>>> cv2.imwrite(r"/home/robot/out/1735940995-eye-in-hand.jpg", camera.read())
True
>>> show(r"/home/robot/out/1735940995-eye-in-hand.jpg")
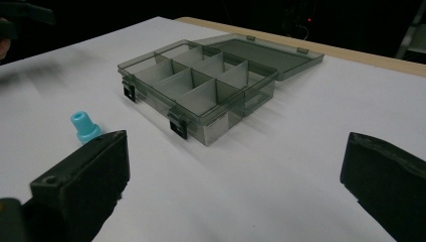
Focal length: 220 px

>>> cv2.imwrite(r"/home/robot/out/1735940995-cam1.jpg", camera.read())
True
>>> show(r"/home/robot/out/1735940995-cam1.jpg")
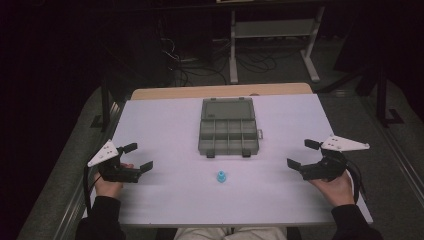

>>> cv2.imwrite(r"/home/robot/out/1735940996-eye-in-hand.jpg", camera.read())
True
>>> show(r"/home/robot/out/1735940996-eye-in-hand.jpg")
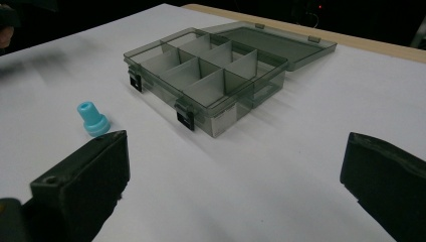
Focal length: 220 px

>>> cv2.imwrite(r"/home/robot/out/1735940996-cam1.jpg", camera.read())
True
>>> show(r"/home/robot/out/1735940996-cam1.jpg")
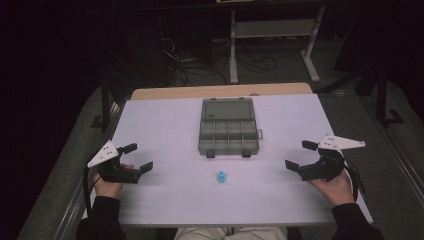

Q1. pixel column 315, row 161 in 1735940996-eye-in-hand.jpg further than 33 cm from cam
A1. No

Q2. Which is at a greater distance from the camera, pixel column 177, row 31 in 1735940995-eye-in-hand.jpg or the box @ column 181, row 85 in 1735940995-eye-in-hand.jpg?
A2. Pixel column 177, row 31 in 1735940995-eye-in-hand.jpg

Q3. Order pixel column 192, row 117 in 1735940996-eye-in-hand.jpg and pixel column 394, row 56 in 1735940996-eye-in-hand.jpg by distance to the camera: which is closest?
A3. Pixel column 192, row 117 in 1735940996-eye-in-hand.jpg

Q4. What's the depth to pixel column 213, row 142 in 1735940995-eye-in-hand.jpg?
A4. 24 cm

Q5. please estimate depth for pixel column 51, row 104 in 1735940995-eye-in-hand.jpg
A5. 34 cm

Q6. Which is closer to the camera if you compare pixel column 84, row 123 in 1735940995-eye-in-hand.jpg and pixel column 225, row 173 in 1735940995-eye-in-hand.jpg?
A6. Pixel column 225, row 173 in 1735940995-eye-in-hand.jpg

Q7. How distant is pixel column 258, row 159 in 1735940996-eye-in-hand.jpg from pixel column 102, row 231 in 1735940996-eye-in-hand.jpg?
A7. 15 cm

